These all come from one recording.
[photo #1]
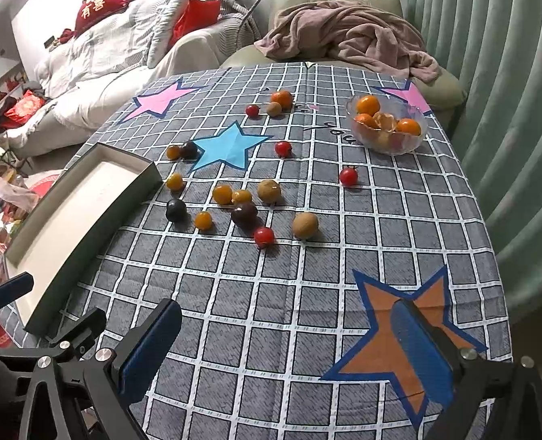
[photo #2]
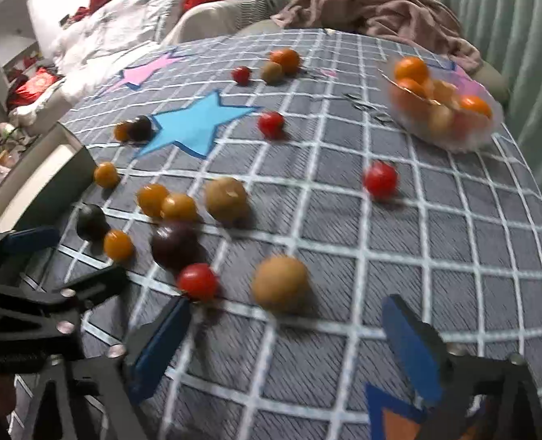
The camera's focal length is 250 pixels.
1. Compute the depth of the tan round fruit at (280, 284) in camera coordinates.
approx. 4.1 inches
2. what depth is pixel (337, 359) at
approx. 3.9 inches
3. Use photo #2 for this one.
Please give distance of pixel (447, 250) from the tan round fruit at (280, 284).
approx. 4.1 inches
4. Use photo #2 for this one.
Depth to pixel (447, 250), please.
approx. 4.8 inches
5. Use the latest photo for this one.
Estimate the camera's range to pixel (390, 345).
approx. 3.8 inches
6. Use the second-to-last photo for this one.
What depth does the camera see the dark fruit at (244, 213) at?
approx. 9.9 inches
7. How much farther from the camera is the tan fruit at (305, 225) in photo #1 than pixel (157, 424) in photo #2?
6.0 inches
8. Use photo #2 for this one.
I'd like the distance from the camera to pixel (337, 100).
approx. 8.7 inches
